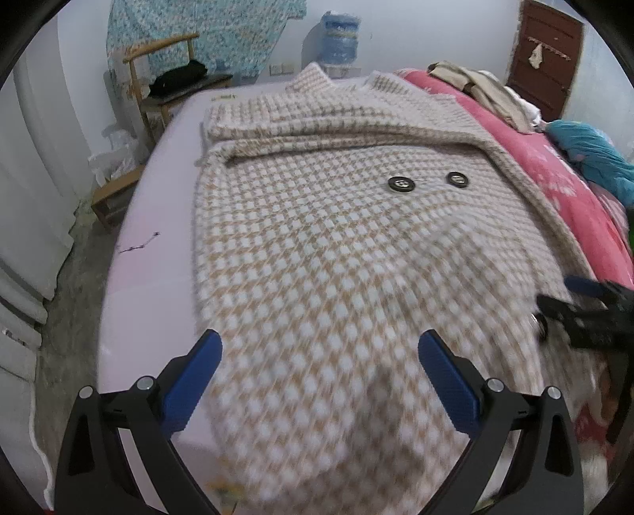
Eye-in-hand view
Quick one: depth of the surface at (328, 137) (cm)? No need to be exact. 25 cm
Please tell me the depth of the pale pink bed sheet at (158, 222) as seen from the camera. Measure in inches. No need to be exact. 8 in
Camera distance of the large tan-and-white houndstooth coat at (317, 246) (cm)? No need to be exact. 17 cm
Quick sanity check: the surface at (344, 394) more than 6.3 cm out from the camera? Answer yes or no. Yes
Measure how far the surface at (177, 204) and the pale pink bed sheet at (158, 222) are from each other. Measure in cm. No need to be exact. 3 cm
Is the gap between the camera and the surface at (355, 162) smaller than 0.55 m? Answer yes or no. Yes
